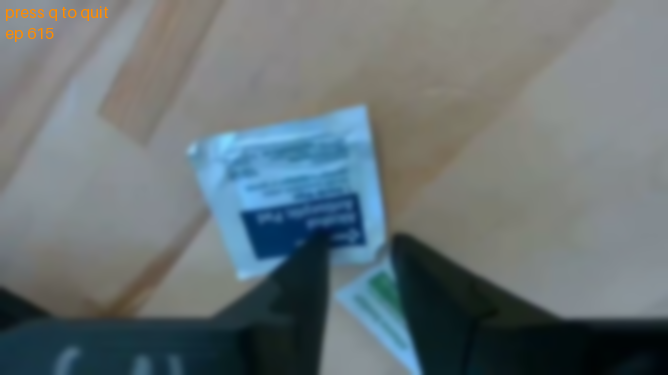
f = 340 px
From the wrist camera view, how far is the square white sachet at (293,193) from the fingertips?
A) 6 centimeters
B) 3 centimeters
B
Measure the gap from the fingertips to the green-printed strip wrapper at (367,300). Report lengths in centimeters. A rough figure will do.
2 centimeters.
